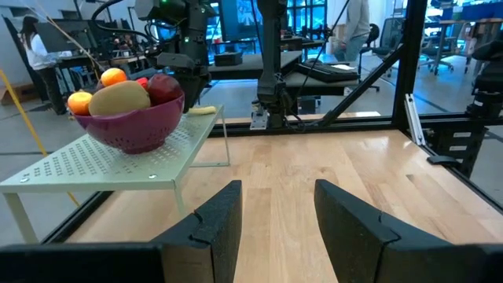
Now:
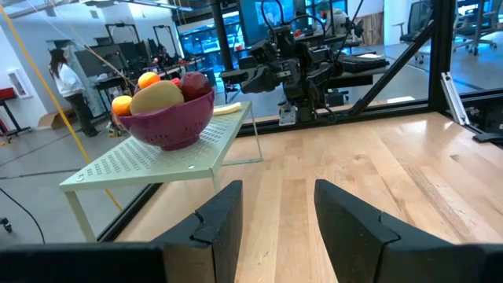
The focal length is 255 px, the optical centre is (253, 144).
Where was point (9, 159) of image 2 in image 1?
out of view
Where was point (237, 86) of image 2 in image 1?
[211, 82]
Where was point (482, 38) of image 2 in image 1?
[442, 59]
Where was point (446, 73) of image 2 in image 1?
[410, 95]
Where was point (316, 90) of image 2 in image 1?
[288, 98]
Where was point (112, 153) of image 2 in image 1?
[67, 150]
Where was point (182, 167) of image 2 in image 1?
[143, 176]
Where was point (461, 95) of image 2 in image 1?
[420, 116]
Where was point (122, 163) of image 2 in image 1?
[77, 163]
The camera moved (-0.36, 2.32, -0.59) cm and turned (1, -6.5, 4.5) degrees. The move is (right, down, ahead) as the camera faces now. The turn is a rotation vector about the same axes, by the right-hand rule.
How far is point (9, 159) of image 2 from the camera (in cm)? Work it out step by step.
Same point in image 1: out of view, so can't triangulate
Depth by eye ≈ 386.9 cm
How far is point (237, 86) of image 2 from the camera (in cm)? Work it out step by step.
Same point in image 1: (211, 82)
Lens distortion: small
Corrected for the turn = (211, 82) rotated by (-1, 6.5, -4.5) degrees = (236, 90)
Disparity in y = 90 - 86 = 4 px, too small to triangulate
Depth by eye ≈ 136.4 cm
